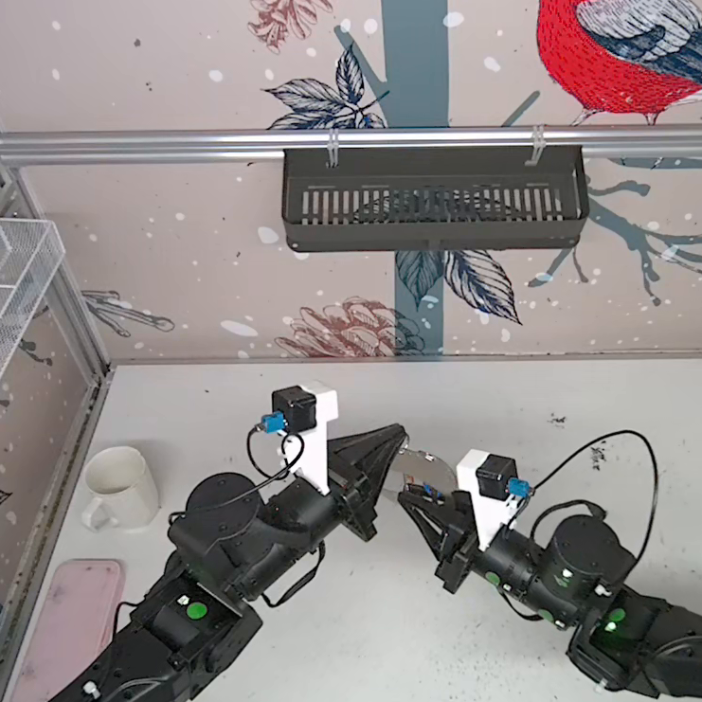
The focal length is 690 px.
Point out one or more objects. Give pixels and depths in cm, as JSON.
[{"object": "white ceramic mug", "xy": [118, 480], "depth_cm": 101.2}]
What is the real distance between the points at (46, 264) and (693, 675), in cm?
92.5
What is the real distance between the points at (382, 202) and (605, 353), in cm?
50.5
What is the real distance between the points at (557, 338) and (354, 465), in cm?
76.6
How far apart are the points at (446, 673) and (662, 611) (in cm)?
35.9
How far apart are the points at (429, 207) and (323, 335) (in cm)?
31.6
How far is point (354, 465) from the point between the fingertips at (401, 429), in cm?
7.6
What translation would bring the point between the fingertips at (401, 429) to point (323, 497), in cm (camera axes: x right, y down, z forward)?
-6.9, 5.8, -6.1
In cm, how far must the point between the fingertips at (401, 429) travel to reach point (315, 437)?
11.4
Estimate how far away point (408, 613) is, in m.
0.934
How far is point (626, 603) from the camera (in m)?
0.636
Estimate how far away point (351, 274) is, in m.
1.168
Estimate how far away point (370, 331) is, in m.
1.265
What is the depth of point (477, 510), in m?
0.632
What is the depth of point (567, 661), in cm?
89.4
